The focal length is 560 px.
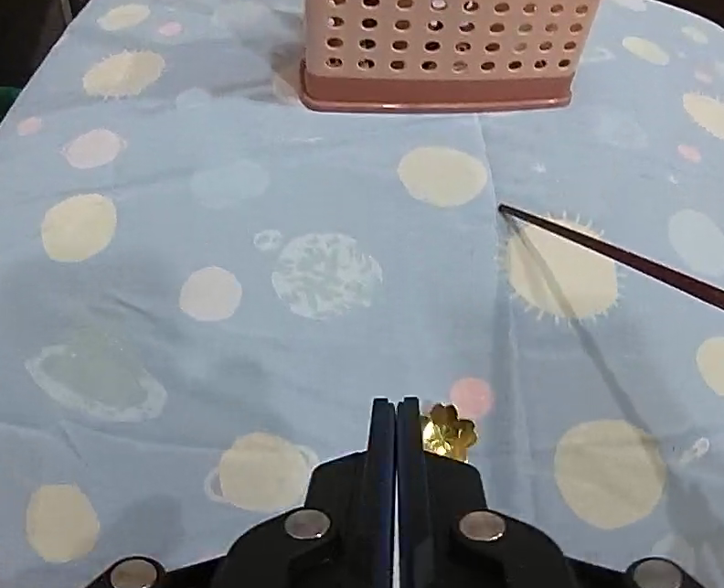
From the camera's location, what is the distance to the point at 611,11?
456mm

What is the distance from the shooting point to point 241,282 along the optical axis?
0.864 ft

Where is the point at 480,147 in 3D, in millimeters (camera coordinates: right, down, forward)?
(70, -87, 323)

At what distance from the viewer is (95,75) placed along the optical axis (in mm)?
352

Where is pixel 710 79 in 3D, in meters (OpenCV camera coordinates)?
(0.312, -0.191, 0.408)

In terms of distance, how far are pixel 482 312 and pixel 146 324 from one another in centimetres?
15.7

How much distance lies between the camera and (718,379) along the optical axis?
0.800 ft

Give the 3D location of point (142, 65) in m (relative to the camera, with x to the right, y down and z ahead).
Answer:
(-0.160, -0.162, 0.359)

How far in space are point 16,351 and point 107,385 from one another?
0.055m

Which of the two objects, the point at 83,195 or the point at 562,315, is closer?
the point at 562,315

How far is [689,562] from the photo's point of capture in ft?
0.637

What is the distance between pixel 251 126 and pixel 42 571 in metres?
0.264

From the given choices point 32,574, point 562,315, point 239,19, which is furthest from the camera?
point 239,19

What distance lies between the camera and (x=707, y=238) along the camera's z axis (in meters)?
0.294

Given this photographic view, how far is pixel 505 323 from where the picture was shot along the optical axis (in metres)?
0.259

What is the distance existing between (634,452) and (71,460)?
0.803ft

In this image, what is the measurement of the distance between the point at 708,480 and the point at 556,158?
0.206 meters

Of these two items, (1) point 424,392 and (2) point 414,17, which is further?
(2) point 414,17

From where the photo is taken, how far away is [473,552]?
0.073 metres

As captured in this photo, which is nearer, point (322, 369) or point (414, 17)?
point (322, 369)

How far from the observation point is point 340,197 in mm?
296

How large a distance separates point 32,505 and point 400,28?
306 mm

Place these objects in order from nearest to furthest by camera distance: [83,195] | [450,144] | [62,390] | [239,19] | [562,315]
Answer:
[62,390]
[562,315]
[83,195]
[450,144]
[239,19]
